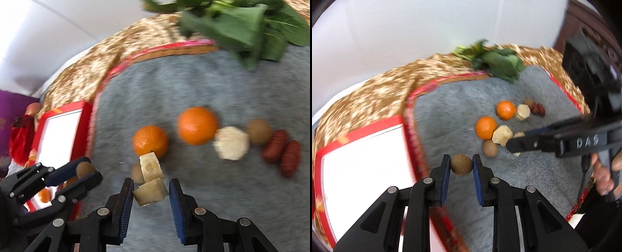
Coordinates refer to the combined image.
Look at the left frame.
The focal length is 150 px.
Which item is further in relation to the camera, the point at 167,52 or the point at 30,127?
the point at 30,127

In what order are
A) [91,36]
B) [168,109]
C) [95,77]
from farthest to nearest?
[91,36] → [95,77] → [168,109]

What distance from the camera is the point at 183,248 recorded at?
0.099 metres

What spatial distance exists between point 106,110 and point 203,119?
141 mm

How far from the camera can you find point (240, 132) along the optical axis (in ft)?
0.337

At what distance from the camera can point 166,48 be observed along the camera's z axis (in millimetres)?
177

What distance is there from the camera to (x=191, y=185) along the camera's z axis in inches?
5.11

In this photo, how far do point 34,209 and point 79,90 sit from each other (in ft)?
1.110

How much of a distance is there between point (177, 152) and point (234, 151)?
0.196ft

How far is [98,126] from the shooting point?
213mm

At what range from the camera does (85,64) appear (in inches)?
12.30

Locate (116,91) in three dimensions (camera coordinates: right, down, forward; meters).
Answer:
(-0.052, -0.048, 0.200)

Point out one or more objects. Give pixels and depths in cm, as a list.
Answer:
- pale cut chunk [150,192]: 10.8 cm

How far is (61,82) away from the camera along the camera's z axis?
36.9 centimetres

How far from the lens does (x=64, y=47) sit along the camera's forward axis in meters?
0.352

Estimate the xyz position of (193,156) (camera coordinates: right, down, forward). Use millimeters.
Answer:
(37, 29, 139)

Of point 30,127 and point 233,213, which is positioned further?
point 30,127

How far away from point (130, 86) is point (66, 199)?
5.91 inches
